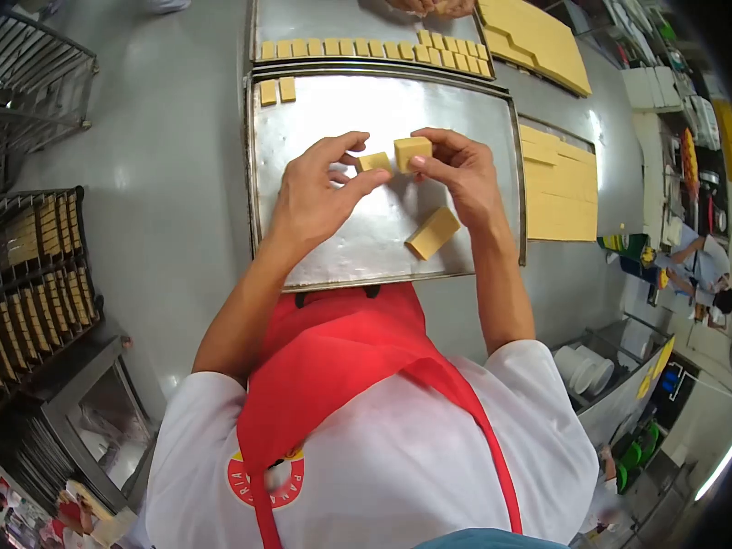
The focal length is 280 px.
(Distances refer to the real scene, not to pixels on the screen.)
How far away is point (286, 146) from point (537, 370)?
1.445 ft

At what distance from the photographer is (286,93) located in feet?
1.040

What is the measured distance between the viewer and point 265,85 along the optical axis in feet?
1.000

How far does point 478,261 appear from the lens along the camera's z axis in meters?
0.358

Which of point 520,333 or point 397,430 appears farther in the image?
point 520,333

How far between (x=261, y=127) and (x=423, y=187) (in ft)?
0.804

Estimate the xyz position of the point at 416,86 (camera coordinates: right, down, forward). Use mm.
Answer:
(85, -289, 360)

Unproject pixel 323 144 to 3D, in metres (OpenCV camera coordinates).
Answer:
(-0.041, -0.134, 0.266)

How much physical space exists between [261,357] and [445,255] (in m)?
0.303

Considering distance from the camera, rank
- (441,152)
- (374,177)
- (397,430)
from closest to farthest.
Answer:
(397,430) → (374,177) → (441,152)

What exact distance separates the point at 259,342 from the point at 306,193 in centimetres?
17.0

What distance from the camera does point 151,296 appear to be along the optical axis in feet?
3.778

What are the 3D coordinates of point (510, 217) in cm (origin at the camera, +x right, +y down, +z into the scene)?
(25.8, -10.2, 44.6)

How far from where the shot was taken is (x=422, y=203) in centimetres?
39.8

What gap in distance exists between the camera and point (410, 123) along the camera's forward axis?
1.216 ft

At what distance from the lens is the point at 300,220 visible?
0.259 m

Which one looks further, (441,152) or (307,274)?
(307,274)

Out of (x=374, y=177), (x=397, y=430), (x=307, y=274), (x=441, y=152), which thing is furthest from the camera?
(x=307, y=274)

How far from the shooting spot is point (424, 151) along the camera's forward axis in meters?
0.294

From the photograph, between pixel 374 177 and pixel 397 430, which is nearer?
pixel 397 430

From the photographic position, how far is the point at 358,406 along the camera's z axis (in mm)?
229

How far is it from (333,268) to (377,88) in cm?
27.9

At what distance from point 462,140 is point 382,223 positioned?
164 mm
